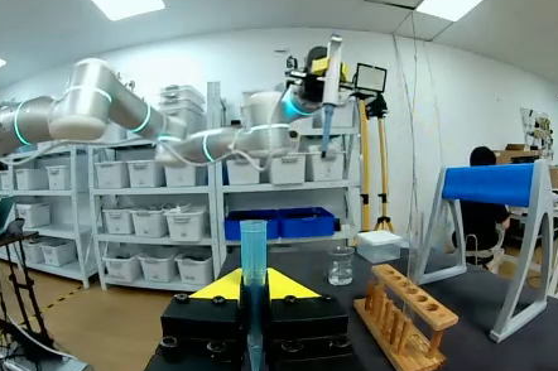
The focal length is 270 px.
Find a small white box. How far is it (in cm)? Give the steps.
Location: (285, 170)
Endpoints: (270, 168), (304, 168)
Size in the image = 304 - 270 = 34 px
True size ≈ 25.5 cm
Depth = focal length × true size / size in the image = 270 × 25.5 / 34 = 202.5 cm
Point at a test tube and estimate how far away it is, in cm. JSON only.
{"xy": [253, 280], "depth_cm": 10.8}
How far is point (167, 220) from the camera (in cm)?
196.8
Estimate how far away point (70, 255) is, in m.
2.38
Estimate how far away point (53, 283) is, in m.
1.99
